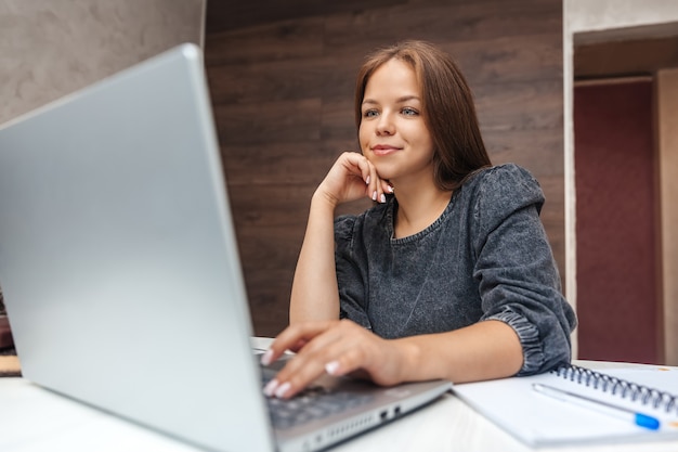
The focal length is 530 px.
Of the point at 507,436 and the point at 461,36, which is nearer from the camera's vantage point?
the point at 507,436

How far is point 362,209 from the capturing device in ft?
8.03

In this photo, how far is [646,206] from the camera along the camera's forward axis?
3.98 metres

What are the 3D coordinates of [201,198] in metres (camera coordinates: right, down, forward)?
(-0.09, -0.02, 0.34)

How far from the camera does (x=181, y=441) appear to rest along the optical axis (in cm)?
45

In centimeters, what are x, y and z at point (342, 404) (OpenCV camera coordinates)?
(0, 16, 47)

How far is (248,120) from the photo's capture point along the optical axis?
8.92ft

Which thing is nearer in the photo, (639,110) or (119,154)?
(119,154)

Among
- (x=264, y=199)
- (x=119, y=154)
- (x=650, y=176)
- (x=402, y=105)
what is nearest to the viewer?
(x=119, y=154)

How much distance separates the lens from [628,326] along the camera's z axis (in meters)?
4.00

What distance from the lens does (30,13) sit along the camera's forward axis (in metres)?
1.80

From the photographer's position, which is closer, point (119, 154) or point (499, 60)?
point (119, 154)

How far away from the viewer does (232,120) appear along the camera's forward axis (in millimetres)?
2752

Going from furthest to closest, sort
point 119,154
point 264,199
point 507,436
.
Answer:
point 264,199 > point 507,436 > point 119,154

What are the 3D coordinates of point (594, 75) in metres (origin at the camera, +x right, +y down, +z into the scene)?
(1.84, -1.08, 3.84)

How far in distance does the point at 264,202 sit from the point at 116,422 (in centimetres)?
218

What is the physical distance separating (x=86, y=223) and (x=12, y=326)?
11.0 inches

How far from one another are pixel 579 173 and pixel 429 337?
4008mm

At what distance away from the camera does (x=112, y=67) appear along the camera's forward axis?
221cm

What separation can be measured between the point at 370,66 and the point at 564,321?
2.09 feet

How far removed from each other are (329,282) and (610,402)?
0.57 metres

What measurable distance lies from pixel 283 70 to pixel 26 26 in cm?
117

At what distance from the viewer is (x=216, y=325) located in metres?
0.35
